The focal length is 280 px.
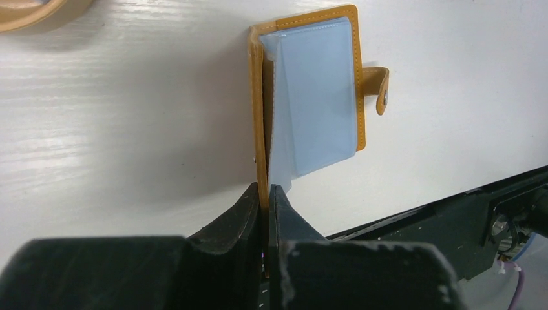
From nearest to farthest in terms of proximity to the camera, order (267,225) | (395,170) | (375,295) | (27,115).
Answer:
(375,295) < (267,225) < (27,115) < (395,170)

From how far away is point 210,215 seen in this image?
7.47 inches

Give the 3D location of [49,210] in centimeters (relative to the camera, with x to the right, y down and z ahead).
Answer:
(-12.3, 2.8, 14.9)

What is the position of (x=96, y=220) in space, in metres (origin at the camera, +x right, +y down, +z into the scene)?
(-0.105, 0.036, 0.160)

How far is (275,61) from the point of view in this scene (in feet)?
0.49

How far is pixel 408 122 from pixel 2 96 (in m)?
0.26

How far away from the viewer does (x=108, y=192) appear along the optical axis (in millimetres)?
158

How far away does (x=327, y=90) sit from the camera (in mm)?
178

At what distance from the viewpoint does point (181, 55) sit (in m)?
0.15

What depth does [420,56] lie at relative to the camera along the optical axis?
220 millimetres

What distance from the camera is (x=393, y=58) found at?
0.21 m

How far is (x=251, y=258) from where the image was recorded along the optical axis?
7.5 centimetres

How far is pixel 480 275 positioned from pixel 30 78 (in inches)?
20.87

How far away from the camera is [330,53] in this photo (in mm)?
170

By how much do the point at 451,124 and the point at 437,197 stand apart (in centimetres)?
8.0

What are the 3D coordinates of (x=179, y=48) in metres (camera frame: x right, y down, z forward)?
(-0.053, -0.059, 0.149)

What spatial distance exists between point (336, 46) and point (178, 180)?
12.7 cm

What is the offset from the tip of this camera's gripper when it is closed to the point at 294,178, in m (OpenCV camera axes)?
(0.016, -0.003, 0.044)

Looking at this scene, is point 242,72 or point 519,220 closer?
point 242,72

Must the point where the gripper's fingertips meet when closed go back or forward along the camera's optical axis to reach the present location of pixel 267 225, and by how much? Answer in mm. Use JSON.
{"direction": "back", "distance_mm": 39}

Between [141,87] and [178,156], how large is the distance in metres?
0.04

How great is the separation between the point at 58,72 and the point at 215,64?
7.5cm

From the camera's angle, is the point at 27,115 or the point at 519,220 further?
the point at 519,220

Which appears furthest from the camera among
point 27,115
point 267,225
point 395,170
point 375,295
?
point 395,170

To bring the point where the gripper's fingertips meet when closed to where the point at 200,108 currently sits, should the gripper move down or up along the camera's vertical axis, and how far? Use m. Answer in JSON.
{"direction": "up", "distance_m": 0.046}

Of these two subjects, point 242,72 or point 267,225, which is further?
point 242,72

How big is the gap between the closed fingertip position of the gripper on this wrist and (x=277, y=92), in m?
0.05
